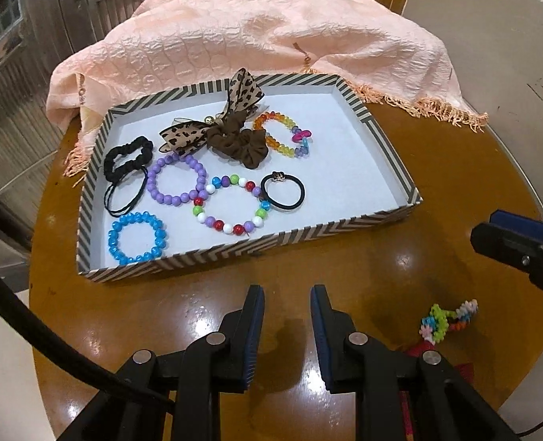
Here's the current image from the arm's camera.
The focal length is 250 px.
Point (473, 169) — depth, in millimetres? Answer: About 289 mm from the camera.
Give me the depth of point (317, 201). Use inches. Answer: About 9.5 in from the camera.
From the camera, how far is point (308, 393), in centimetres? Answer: It's about 15.9 cm away.
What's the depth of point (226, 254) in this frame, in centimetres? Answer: Approximately 19.4 cm.
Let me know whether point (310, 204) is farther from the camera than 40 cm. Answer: No.
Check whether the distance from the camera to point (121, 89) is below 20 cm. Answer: No.
